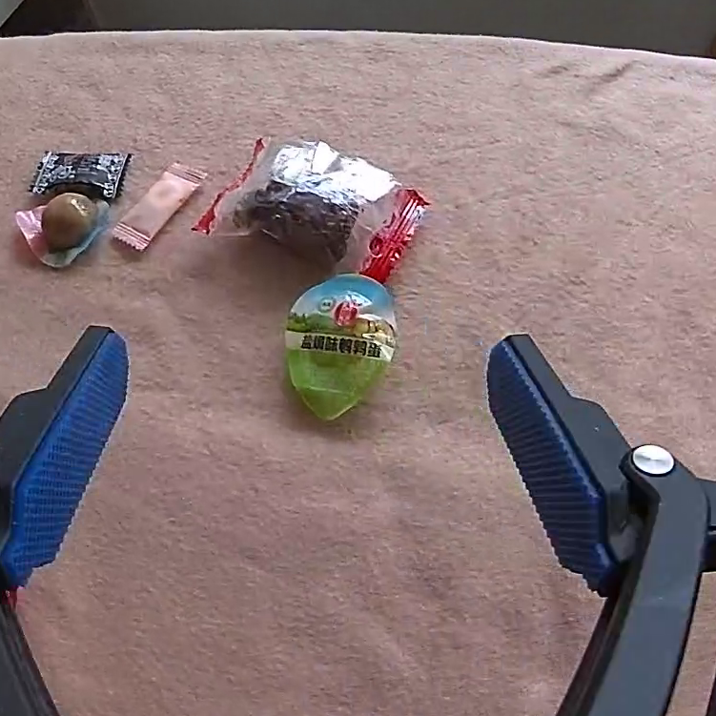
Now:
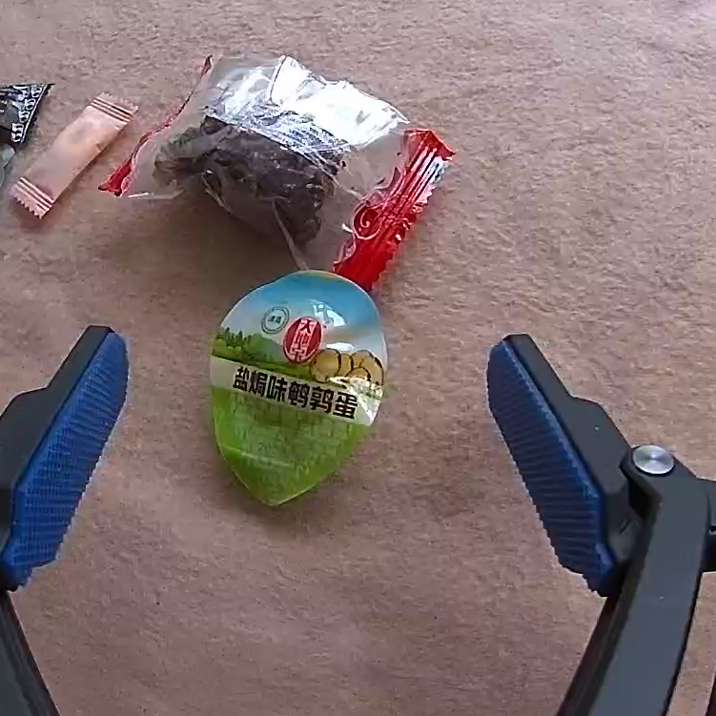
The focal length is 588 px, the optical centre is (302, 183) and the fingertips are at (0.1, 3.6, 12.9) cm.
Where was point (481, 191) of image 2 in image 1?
[447, 227]
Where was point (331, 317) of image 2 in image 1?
[361, 301]
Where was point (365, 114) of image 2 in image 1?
[374, 179]
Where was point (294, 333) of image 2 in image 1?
[340, 310]
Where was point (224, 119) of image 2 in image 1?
[285, 183]
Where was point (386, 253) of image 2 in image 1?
[390, 265]
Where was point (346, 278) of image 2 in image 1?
[369, 278]
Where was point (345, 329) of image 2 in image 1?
[370, 307]
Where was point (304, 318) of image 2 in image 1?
[345, 302]
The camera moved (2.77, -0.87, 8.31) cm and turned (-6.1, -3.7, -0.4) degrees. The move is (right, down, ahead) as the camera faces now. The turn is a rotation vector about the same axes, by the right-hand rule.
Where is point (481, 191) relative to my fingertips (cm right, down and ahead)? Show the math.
Same point in image 1: (447, 227)
Lens distortion: small
With the camera's turn undone = (447, 227) rotated by (6.1, 3.7, 0.4) degrees = (488, 166)
Shift in y = 166 - 191 = -25 px
Pixels from centre = 166 - 183 = -17 px
Depth = (focal length × move down - pixels from centre × move ahead) / shift = (588 × (-0.87) - (-17) × 8.31) / (-25) = (-511.56 - (-141.27)) / (-25) = -370.29 / (-25) = 14.8 cm
Right of the camera ≈ 4.7 cm
Down from the camera ≈ 0.2 cm
Offset = (right, down, depth) - fingertips = (4.7, 0.2, 14.8) - (0.1, 3.6, 12.9) = (4.6, -3.4, 1.9) cm
Between the fingers? no
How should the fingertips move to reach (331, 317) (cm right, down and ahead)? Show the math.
Same point in image 1: (361, 301)
Lens distortion: small
With the camera's turn undone = (361, 301) rotated by (6.1, 3.7, 0.4) degrees = (398, 238)
Shift in y = 238 - 317 = -79 px
Pixels from centre = 238 - 183 = 55 px
Depth = (focal length × move down - pixels from centre × move ahead) / shift = (588 × (-0.87) - 55 × 8.31) / (-79) = (-511.56 - 457.05) / (-79) = -968.61 / (-79) = 12.3 cm
Right of the camera = (x - centre x) × depth / focal length = (331 - 302) × 12.3 / 588 = 0.6 cm
Down from the camera = (y - centre y) × depth / focal length = (317 - 183) × 12.3 / 588 = 2.8 cm
Offset = (right, down, depth) - fingertips = (0.6, 2.8, 12.3) - (0.1, 3.6, 12.9) = (0.5, -0.8, -0.6) cm
Between the fingers? yes
